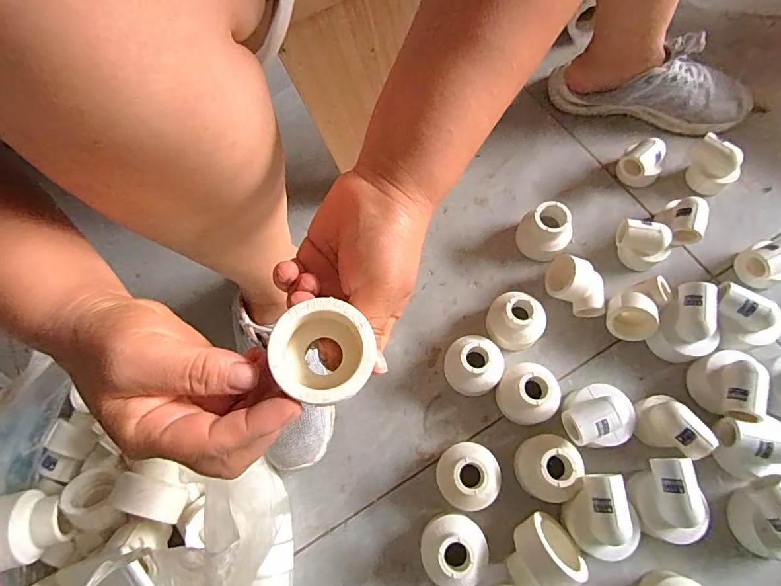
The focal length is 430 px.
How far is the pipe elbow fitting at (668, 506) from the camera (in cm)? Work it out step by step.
Edge pixels: (670, 457), (670, 543)
Physical span ≈ 8.2 cm
Span in the image = 543 - 457 = 86 px
Depth = focal length × physical span / span in the image = 430 × 8.2 / 86 = 41.0 cm
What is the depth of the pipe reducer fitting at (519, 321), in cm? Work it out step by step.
Edge pixels: (485, 321), (547, 321)
Physical span ≈ 7.0 cm
Span in the image = 547 - 485 = 62 px
Depth = focal length × physical span / span in the image = 430 × 7.0 / 62 = 48.5 cm
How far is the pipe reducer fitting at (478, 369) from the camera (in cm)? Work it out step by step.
Edge pixels: (443, 367), (505, 367)
Physical span ≈ 6.8 cm
Span in the image = 505 - 443 = 62 px
Depth = focal length × physical span / span in the image = 430 × 6.8 / 62 = 47.2 cm
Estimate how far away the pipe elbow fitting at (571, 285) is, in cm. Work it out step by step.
Edge pixels: (575, 256), (575, 316)
Physical span ≈ 6.8 cm
Span in the image = 316 - 256 = 60 px
Depth = focal length × physical span / span in the image = 430 × 6.8 / 60 = 48.7 cm
